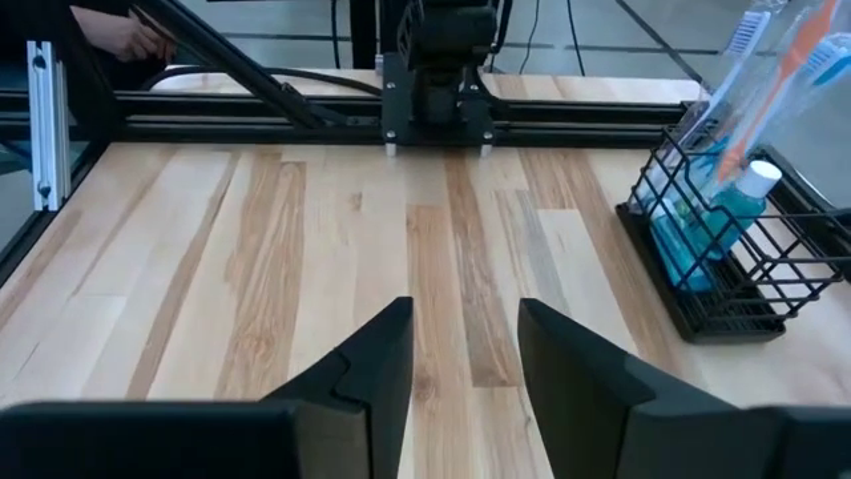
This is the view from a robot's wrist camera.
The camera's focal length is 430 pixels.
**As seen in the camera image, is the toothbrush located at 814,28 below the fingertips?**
No.

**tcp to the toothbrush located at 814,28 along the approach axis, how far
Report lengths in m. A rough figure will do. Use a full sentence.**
The gripper's remaining advance to be level with the toothbrush located at 814,28 is 0.21 m.

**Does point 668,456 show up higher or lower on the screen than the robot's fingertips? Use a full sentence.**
In the photo, point 668,456 appears lower than the robot's fingertips.

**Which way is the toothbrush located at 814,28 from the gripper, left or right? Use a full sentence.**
The lateral correction needed for the toothbrush located at 814,28 is to the right.

